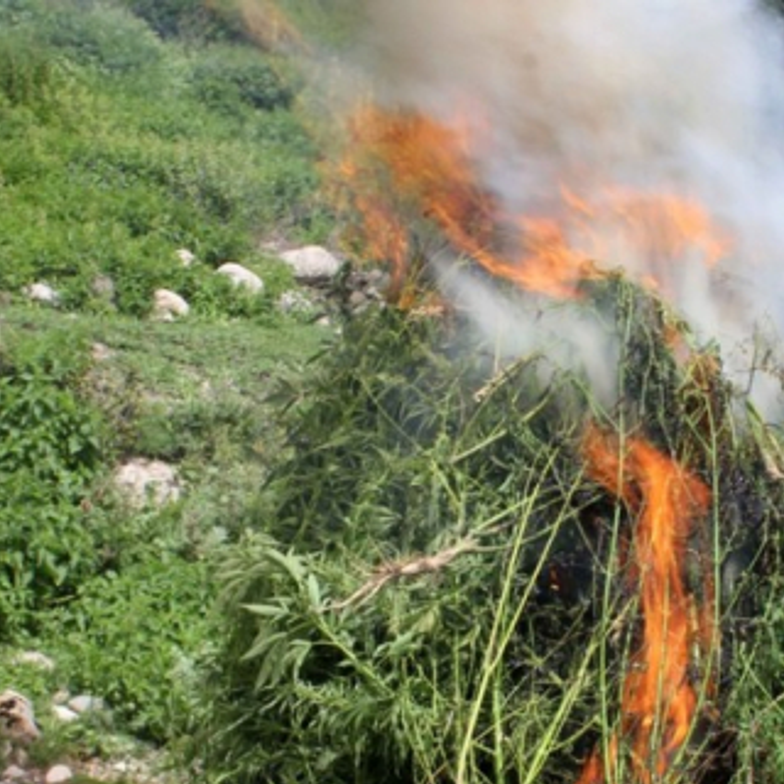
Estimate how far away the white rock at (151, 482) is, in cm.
904.3
